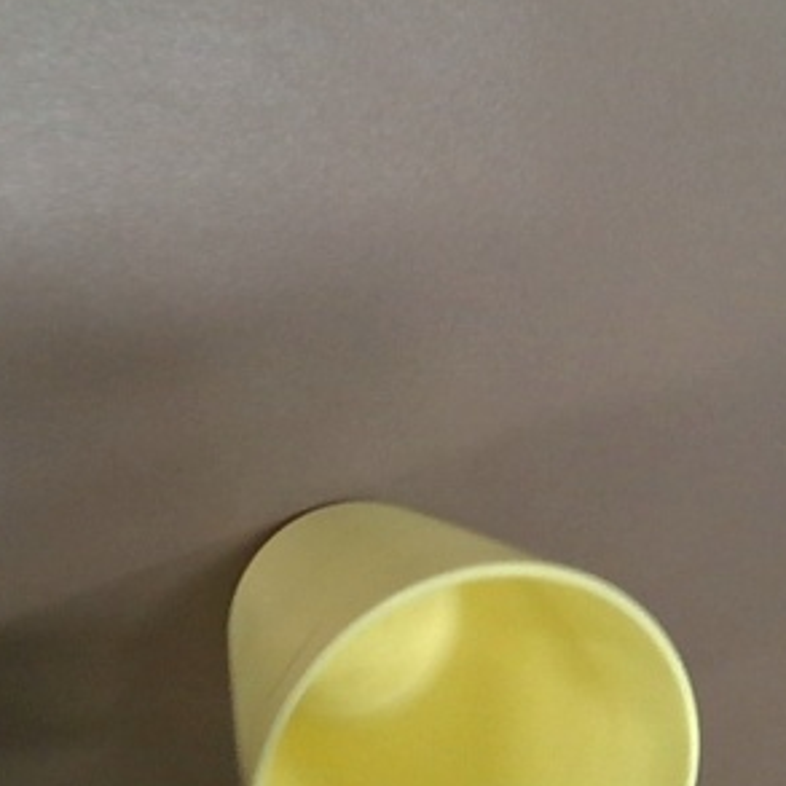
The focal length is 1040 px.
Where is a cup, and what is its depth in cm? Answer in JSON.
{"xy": [452, 698], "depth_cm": 24.1}
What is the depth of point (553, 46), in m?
0.23
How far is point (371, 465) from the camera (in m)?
0.24
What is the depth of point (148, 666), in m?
0.23
